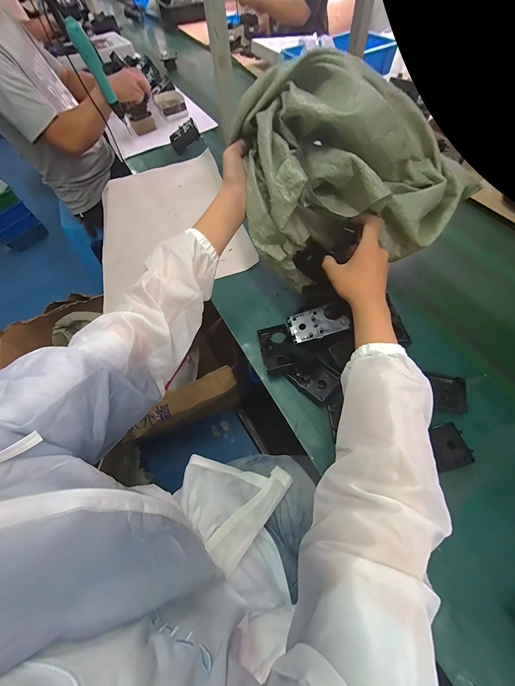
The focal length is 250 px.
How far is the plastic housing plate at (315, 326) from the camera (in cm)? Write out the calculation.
Endpoints: (290, 333), (347, 315)
Real size ~ 10.3 cm
Size in pixels = sqrt((347 - 290)**2 + (333 - 315)**2) = 60 px
Distance from the camera = focal length * real size / size in pixels = 250 * 10.3 / 60 = 42.9 cm
